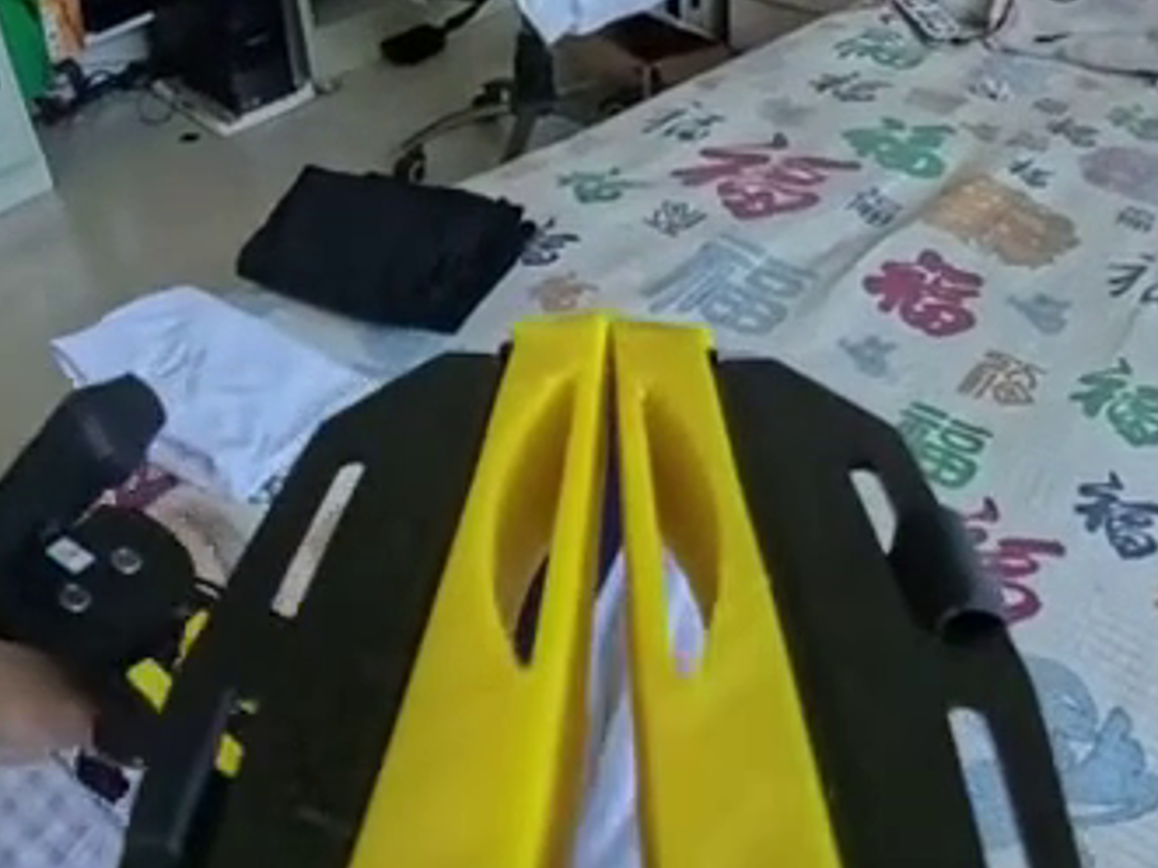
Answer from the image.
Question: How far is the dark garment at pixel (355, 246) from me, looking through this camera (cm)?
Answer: 97.9

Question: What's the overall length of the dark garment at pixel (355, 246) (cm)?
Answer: 27.2

